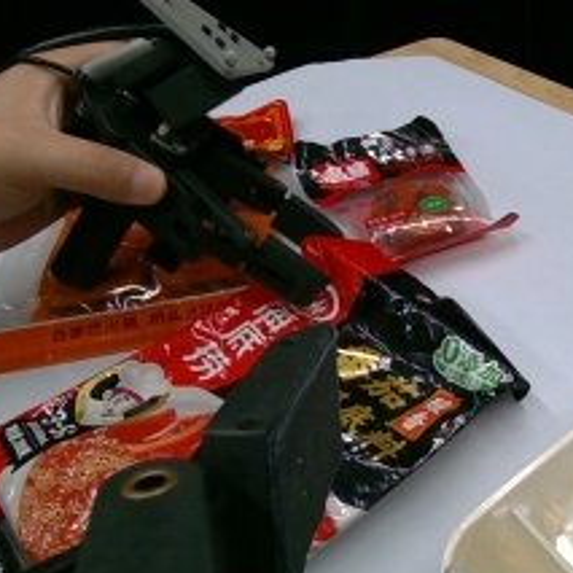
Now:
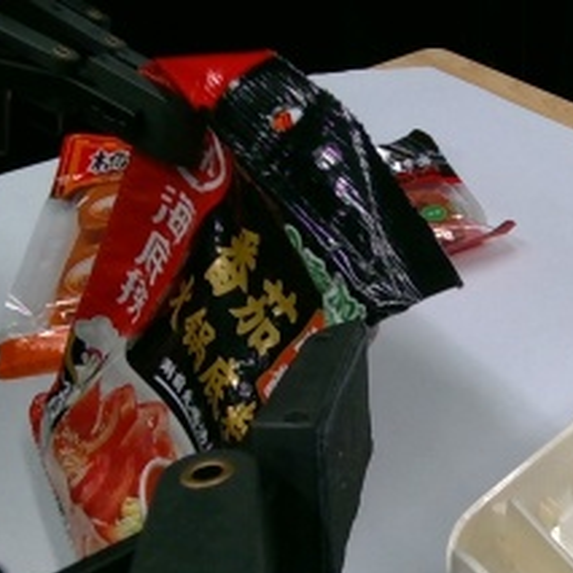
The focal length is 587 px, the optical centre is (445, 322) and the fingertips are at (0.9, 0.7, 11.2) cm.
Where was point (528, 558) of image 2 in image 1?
[530, 570]
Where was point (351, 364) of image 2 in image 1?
[314, 368]
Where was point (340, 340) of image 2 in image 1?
[305, 343]
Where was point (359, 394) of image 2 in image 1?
[323, 398]
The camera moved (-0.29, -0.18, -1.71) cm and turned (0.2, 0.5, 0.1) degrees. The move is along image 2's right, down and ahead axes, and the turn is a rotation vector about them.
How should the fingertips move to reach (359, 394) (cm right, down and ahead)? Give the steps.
Match in image 1: (323, 398)
Lens distortion: small
With the camera's turn undone = (323, 398) rotated by (-0.2, -0.5, -0.1) degrees = (318, 400)
Disparity in x = 318 − 359 = -41 px
Pixels from centre = 318 − 445 = -127 px
Depth = (focal length × move right − pixels from centre × move ahead) ÷ disparity = (587 × (-0.29) − (-127) × (-1.71)) ÷ (-41) = (-170.23 − 217.17) ÷ (-41) = -387.4 ÷ (-41) = 9.4 cm
Right of the camera = (x − centre x) × depth ÷ focal length = (359 − 445) × 9.4 ÷ 587 = -1.4 cm
Down from the camera = (y − centre y) × depth ÷ focal length = (394 − 322) × 9.4 ÷ 587 = 1.2 cm
From the fingertips = (right, down, depth) − fingertips = (-1.4, 1.2, 9.4) − (0.9, 0.7, 11.2) = (-2.3, 0.5, -1.8) cm
Would closing now pinch that exact spot? maybe
